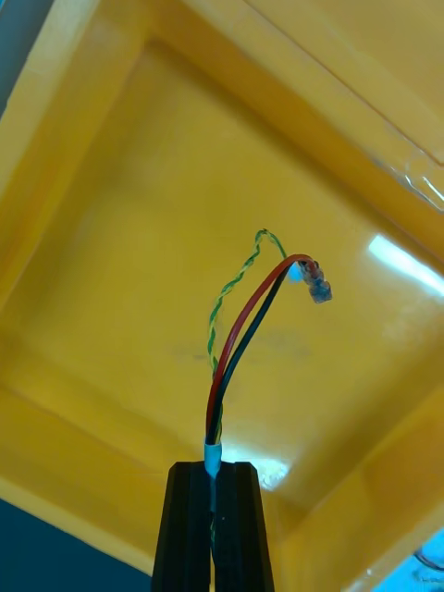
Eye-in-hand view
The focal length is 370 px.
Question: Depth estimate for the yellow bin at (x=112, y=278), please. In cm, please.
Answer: Roughly 25.2 centimeters

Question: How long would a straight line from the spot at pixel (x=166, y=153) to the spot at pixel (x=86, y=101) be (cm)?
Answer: Roughly 5.3 centimeters

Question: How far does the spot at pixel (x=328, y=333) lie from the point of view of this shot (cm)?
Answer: Roughly 26.1 centimeters

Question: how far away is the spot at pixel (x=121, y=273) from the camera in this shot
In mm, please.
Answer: Roughly 251 millimeters

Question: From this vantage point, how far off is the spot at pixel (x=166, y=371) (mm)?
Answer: Roughly 272 millimeters

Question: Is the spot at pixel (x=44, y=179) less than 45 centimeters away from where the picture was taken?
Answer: Yes

